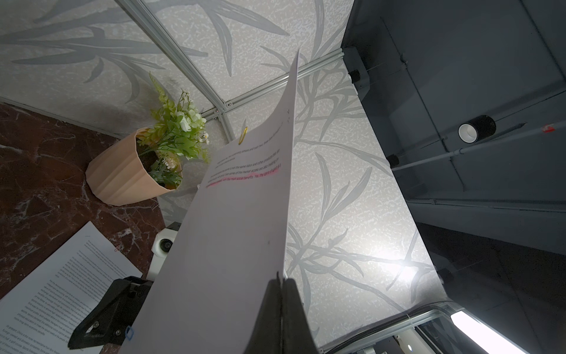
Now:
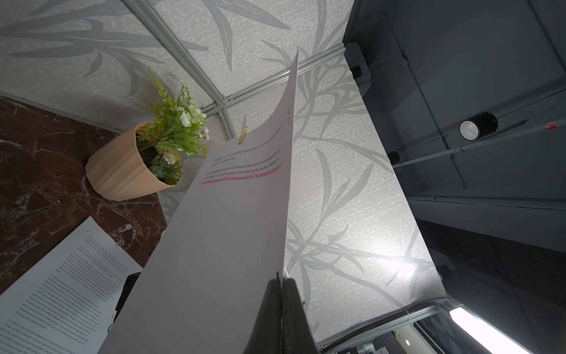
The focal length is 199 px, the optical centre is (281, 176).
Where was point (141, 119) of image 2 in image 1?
[141, 124]
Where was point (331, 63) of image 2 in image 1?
[329, 68]
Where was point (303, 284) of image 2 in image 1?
[303, 288]
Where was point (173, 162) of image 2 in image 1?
[173, 166]
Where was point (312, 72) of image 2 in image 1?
[311, 77]
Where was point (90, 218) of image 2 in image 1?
[90, 222]
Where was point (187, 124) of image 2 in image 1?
[187, 129]
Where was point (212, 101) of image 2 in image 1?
[212, 106]
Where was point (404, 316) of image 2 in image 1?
[405, 320]
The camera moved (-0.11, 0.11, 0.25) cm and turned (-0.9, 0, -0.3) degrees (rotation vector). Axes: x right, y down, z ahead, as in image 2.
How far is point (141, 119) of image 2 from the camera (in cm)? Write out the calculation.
Match in image 1: (141, 124)
Lens distortion: small
Corrected for the turn = (141, 124) rotated by (0.9, 0, 0.3) degrees = (141, 120)
Parallax in y = 120 - 119 = 1 px, too small to triangulate
Depth ~ 76.6 cm
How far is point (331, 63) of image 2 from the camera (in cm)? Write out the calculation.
Match in image 1: (329, 68)
Lens distortion: small, but non-square pixels can throw off triangulation
Depth ~ 87.0 cm
